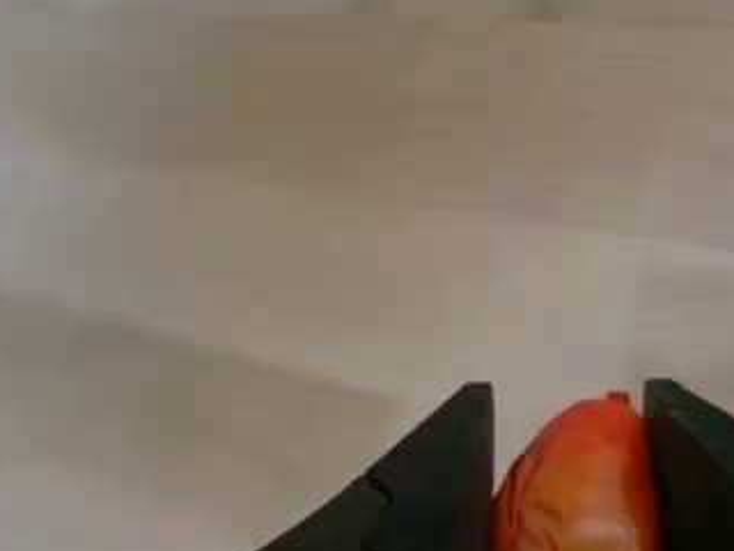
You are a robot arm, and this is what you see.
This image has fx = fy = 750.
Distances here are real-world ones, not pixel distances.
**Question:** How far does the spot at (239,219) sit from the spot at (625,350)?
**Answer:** about 116 millimetres

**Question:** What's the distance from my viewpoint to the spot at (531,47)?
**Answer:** about 174 millimetres

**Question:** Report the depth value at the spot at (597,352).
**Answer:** about 157 millimetres

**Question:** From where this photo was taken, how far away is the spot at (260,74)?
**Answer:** about 220 millimetres

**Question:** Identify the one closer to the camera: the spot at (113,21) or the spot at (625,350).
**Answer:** the spot at (625,350)

